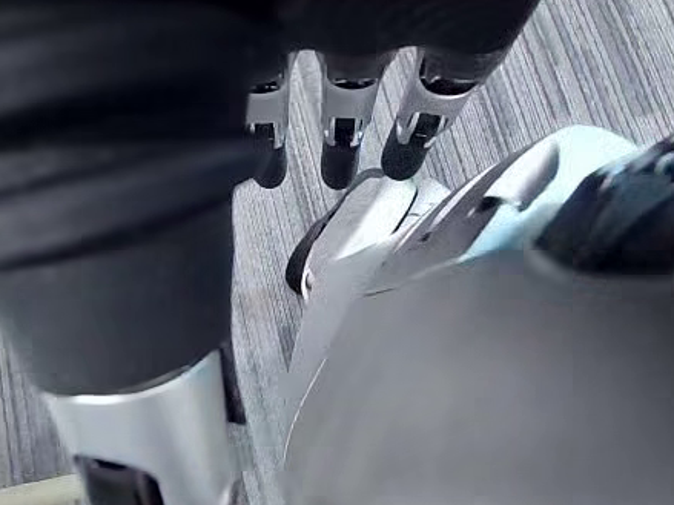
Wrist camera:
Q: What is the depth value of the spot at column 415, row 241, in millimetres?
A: 159 millimetres.
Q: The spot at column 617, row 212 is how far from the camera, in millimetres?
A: 98 millimetres.
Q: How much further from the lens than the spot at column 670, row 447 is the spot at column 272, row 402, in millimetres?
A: 546 millimetres.
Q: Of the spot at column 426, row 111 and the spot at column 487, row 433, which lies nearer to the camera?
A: The spot at column 487, row 433.
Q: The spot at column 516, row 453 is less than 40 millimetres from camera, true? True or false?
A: False.
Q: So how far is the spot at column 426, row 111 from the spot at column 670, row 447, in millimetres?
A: 101 millimetres.
